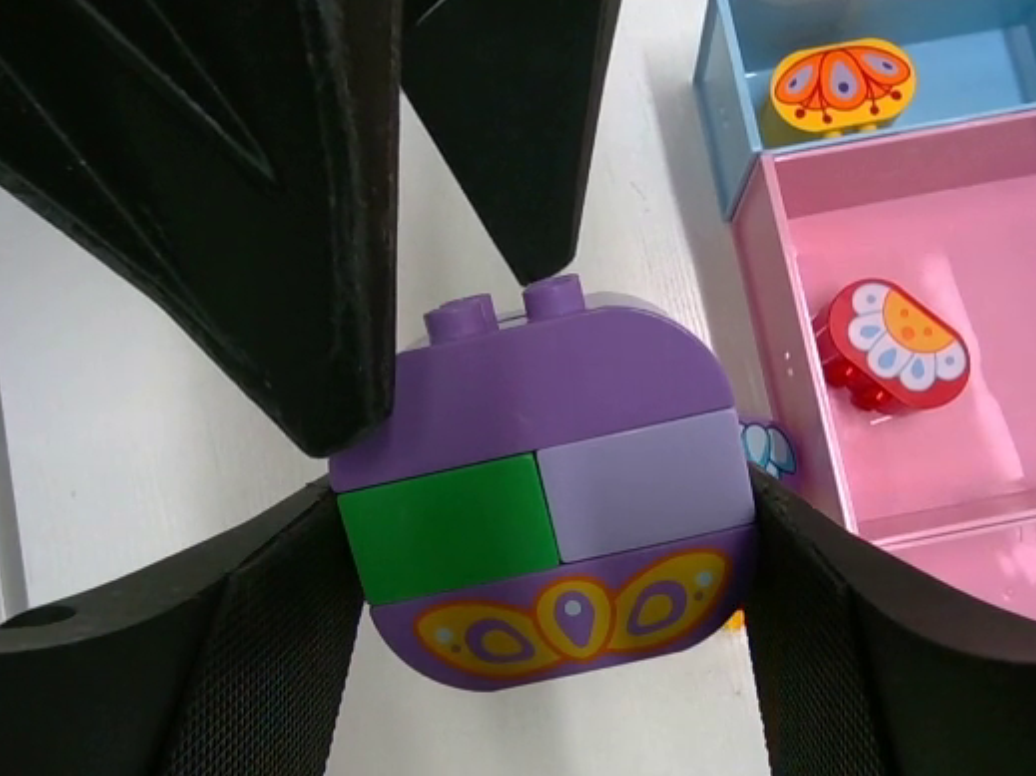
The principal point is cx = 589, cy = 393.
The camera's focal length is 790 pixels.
Assuming the axes x right, y down, z forward, what is the location of the purple lego chunk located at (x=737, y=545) in cm relative to the camera?
Answer: (2.3, 2.4, 12.2)
